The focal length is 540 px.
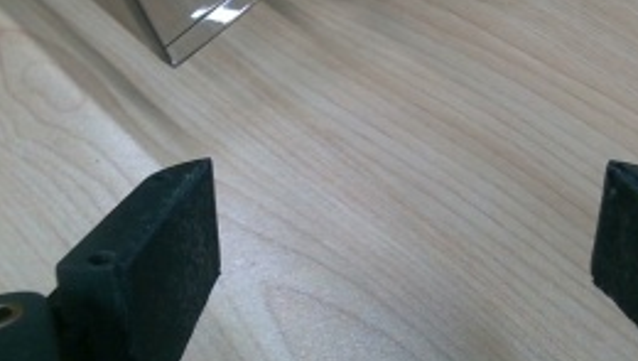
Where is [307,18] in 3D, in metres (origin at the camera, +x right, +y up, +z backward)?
(-0.004, 0.057, -0.187)

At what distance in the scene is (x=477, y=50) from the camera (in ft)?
0.594

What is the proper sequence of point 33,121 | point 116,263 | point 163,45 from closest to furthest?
point 116,263, point 163,45, point 33,121

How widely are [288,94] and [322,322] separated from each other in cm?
7.3

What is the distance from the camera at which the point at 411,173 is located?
0.155 meters

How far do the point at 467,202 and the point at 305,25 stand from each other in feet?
0.276

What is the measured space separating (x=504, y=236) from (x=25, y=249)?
0.125m

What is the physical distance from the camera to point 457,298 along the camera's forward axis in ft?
0.447

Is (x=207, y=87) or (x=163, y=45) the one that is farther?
(x=207, y=87)

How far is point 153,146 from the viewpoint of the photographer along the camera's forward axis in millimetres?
158

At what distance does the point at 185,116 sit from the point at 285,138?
0.031 meters

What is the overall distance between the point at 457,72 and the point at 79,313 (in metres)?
0.143

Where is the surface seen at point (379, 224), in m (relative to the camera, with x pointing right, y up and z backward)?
(0.017, -0.012, -0.146)

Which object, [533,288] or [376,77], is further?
[376,77]

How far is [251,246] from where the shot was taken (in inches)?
5.61

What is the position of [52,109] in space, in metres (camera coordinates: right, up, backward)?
(-0.079, 0.021, -0.164)

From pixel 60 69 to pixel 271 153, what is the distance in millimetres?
74

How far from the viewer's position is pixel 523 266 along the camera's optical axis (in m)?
0.141

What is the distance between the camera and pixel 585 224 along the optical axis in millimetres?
147

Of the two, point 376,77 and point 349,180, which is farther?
point 376,77

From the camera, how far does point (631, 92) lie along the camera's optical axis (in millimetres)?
173

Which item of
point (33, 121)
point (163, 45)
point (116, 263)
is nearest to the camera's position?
point (116, 263)

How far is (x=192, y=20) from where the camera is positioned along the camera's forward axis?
0.452 feet
